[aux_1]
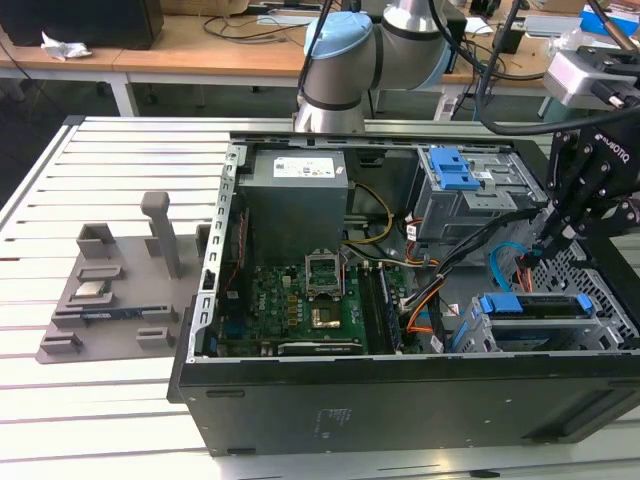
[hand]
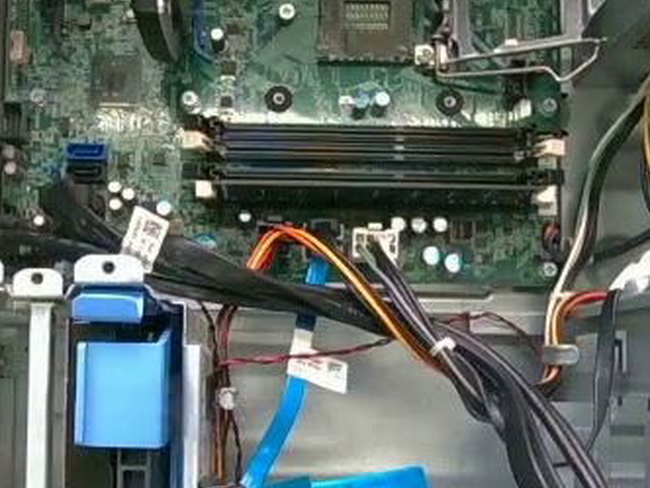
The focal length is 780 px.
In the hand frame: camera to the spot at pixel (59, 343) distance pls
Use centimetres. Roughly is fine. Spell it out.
twenty centimetres
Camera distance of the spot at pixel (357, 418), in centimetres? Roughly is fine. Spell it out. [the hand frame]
thirty-five centimetres
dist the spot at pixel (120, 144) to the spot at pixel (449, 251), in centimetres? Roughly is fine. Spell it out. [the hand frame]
fifteen centimetres
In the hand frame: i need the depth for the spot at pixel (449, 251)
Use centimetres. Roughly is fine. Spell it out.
thirty-four centimetres
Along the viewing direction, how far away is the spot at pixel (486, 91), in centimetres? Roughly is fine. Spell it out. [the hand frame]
thirty-six centimetres
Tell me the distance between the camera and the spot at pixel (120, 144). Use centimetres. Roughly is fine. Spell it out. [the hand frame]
thirty-four centimetres
